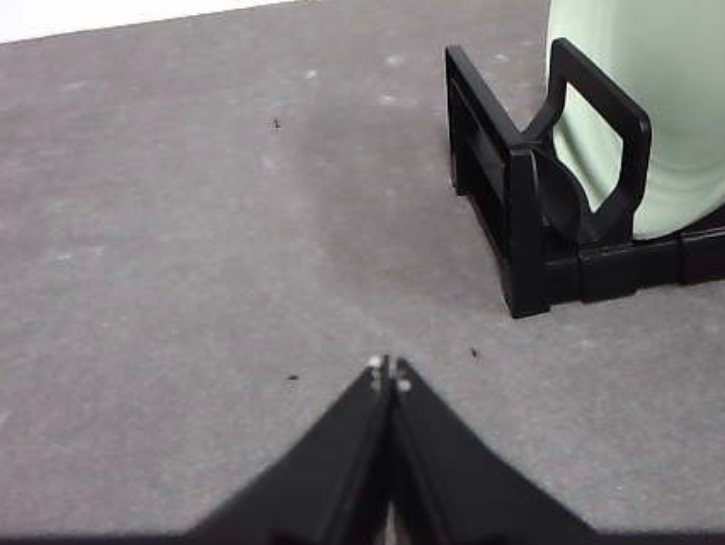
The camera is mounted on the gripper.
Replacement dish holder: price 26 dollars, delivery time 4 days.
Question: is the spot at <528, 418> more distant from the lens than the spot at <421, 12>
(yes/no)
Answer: no

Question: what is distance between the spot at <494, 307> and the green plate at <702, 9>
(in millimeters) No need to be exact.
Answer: 152 millimeters

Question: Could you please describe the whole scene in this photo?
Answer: A black rack stands on a mottled grey-brown surface, holding a pale green plate upright at the right side of the view. The dark fingers of a gripper reach in from the bottom edge, and a few small dark specks are scattered on the surface. A white area is visible in the top left corner.

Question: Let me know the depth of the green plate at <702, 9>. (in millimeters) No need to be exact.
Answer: 314 millimeters

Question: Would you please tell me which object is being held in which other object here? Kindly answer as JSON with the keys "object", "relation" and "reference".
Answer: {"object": "pale green plate", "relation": "in", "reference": "black rack"}

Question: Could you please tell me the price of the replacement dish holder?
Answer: The replacement dish holder costs 26 dollars.

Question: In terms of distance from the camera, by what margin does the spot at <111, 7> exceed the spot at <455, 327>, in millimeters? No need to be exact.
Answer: 391 millimeters

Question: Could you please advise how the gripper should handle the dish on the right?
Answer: Grip it gently by its rim and lift it straight up out of its holder.

